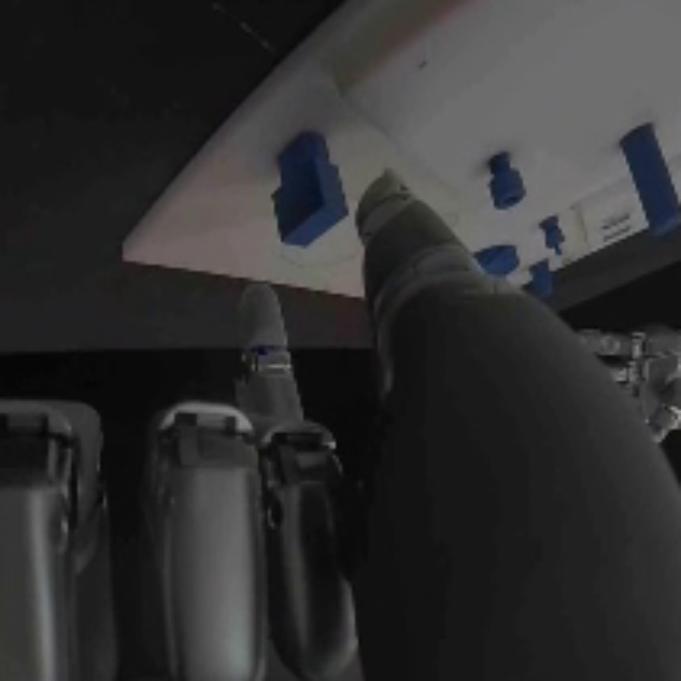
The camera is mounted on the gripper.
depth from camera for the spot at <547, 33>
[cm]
10.2

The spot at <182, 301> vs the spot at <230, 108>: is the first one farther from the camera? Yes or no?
yes

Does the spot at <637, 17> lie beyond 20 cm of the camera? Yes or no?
no

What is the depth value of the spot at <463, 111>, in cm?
12.8

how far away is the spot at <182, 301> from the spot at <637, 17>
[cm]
24.2

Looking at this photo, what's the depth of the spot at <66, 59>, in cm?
9.4

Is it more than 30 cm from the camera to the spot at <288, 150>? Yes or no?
no

